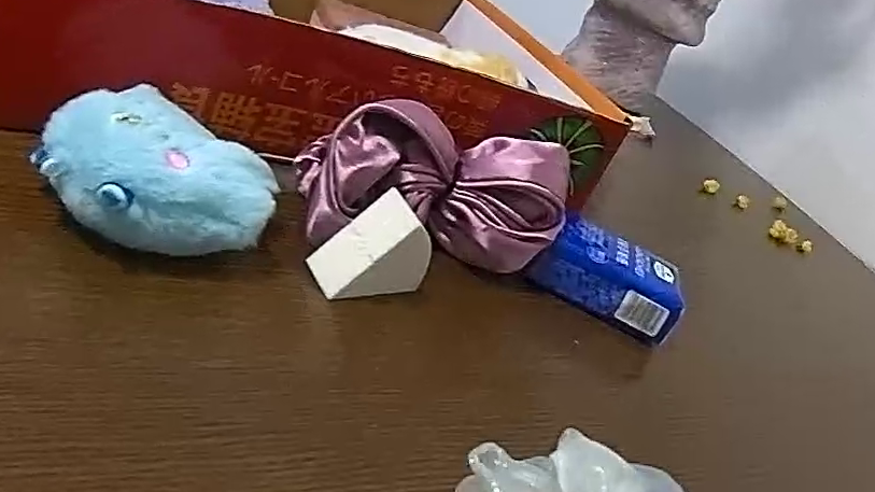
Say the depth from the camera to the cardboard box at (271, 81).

About 0.314 m

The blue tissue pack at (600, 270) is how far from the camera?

About 0.369 m

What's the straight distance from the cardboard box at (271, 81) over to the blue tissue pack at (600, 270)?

About 0.169 m

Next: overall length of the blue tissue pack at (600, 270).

About 0.069 m

